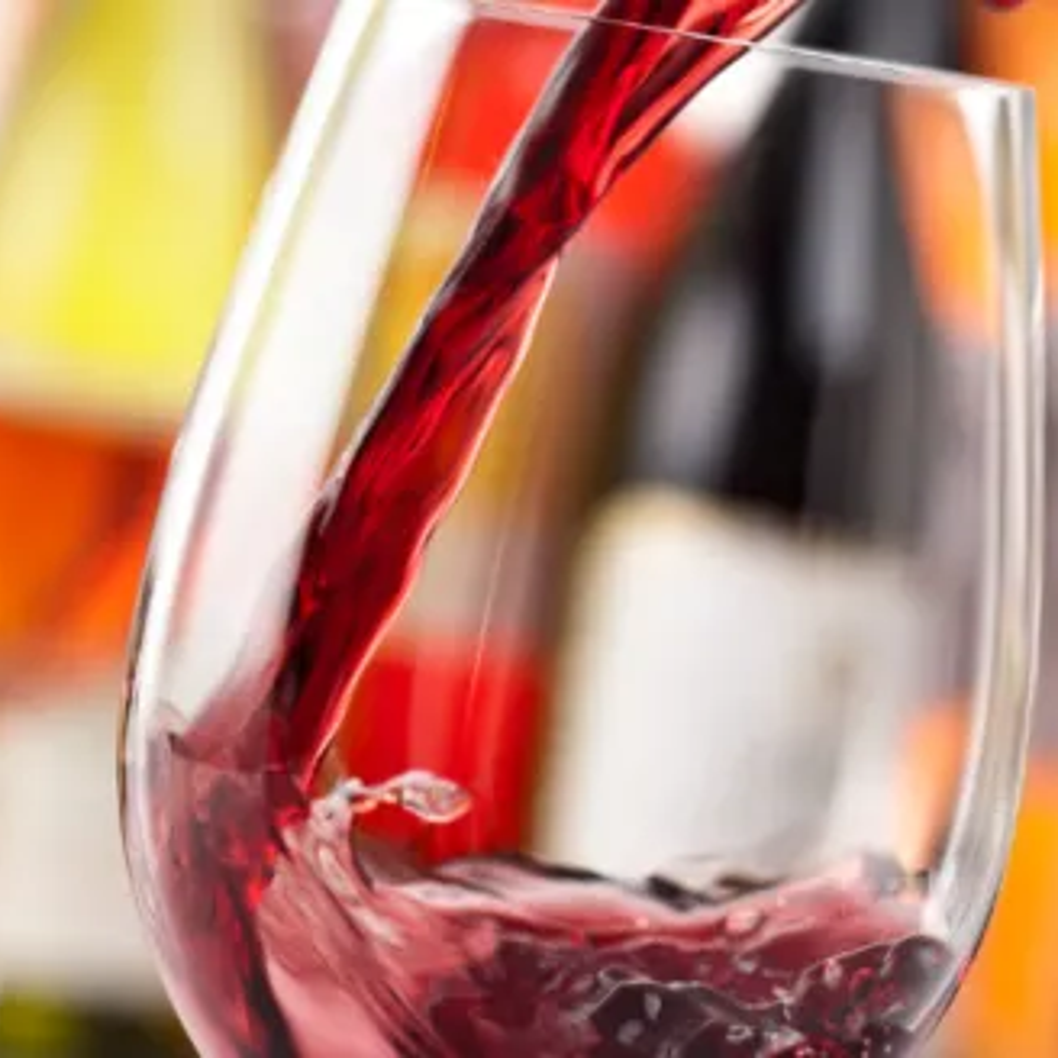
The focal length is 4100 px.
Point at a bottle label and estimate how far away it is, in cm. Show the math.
Location: (730, 698)
Edges: (591, 869), (849, 549)
Apparent size = sqrt((849 - 591)^2 + (869 - 549)^2) = 411 px
Physical size: about 8.5 cm
Distance = focal length * physical size / apparent size = 4100 * 8.5 / 411 = 84.8 cm
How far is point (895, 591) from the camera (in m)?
0.847
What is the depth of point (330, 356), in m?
0.779
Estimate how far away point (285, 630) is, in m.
0.781
